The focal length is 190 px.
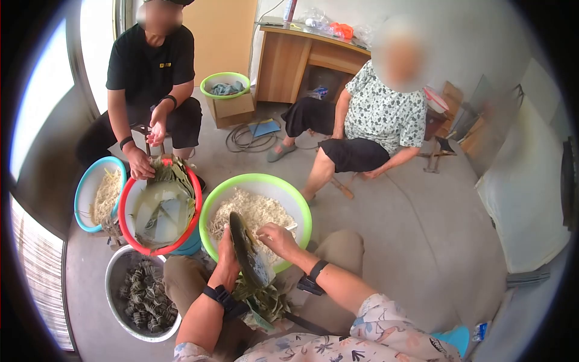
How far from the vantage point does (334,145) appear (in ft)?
2.394

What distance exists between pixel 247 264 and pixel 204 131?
4.036 ft

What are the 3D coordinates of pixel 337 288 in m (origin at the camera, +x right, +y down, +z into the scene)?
(0.100, 0.238, 0.367)

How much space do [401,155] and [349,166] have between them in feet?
1.032

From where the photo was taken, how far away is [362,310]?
0.315 meters

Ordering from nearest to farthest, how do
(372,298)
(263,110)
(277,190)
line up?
(372,298), (277,190), (263,110)

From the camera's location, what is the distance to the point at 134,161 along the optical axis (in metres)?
0.538

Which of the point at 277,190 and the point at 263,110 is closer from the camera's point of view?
the point at 277,190

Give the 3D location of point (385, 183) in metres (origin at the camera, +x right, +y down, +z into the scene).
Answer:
(0.740, -0.001, 1.377)

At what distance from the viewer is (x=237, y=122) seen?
4.204ft

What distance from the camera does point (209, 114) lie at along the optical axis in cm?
135.9

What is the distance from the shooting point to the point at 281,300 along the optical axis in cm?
76.6

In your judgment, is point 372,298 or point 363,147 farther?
point 363,147

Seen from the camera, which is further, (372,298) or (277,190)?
(277,190)

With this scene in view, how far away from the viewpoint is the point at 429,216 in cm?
123.4

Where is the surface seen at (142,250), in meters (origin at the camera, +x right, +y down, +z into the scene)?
(-0.516, 0.228, 0.444)

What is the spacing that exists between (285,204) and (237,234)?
30.6 centimetres

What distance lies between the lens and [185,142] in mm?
779

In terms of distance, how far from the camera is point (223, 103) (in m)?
1.113

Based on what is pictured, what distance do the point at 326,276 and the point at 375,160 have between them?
0.662 meters

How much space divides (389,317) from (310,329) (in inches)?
10.25

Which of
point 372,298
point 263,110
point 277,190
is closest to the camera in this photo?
point 372,298

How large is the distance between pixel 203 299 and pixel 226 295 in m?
0.054
